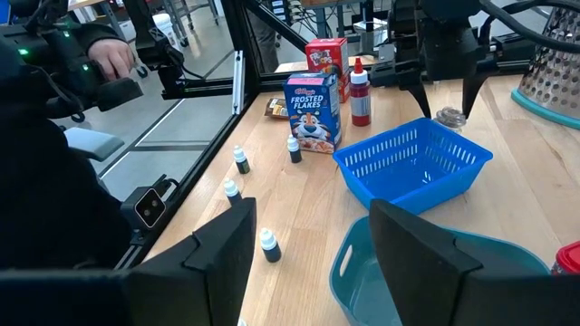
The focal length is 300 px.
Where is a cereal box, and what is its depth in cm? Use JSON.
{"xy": [311, 89], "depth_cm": 42.6}
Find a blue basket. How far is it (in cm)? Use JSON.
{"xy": [413, 166], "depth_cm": 42.3}
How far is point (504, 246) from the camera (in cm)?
24.3
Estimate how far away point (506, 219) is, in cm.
32.7
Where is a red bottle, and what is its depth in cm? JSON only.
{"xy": [359, 75], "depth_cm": 47.9}
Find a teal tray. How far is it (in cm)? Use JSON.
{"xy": [359, 289], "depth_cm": 29.3}
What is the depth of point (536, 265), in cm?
22.6
